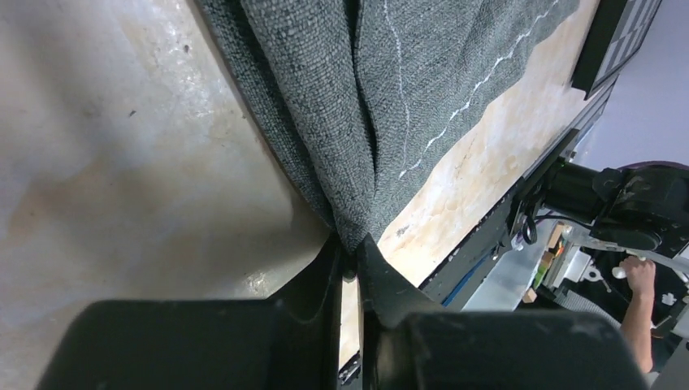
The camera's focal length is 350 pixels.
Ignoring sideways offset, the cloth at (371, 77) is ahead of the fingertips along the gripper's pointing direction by 2.4 centimetres.
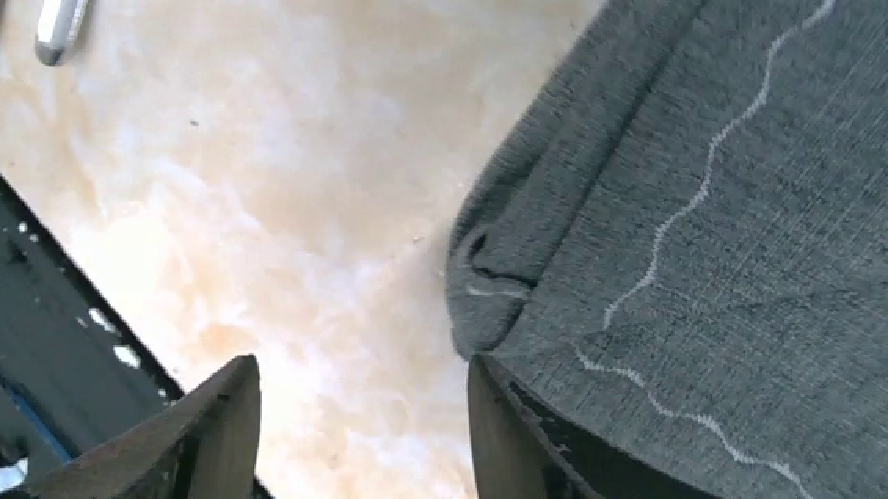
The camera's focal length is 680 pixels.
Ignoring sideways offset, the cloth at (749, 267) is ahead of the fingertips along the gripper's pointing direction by 2.9 centimetres.
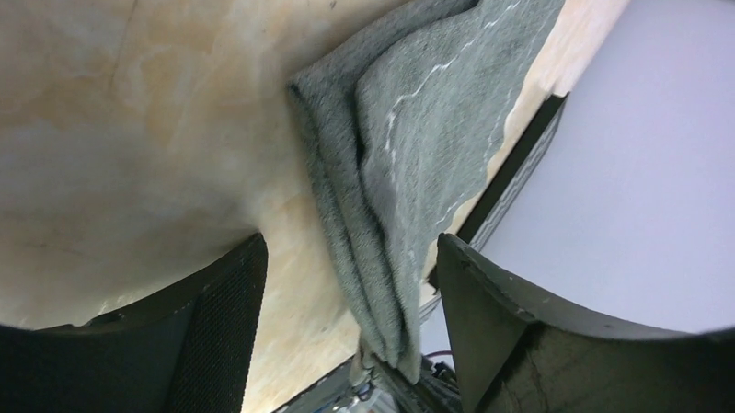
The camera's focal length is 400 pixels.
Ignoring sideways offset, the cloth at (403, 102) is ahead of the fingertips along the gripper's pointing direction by 3.8 centimetres.
